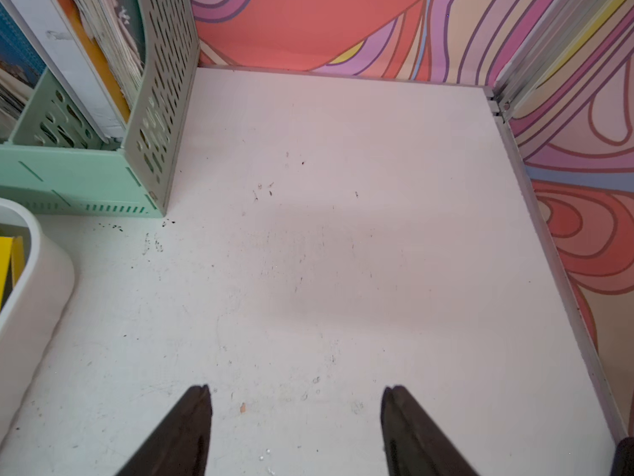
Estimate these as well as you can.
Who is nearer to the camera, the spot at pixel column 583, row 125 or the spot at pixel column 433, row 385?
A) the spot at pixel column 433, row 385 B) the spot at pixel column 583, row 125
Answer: A)
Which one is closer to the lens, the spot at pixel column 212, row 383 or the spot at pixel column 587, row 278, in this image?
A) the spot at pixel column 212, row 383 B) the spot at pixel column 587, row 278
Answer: A)
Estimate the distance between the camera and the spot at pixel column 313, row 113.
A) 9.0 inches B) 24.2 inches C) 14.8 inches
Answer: C)
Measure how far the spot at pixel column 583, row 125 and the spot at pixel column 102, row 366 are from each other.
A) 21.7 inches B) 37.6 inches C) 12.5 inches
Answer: A)
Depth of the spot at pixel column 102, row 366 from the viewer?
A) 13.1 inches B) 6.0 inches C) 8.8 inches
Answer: C)
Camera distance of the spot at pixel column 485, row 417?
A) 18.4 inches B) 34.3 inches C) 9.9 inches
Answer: C)
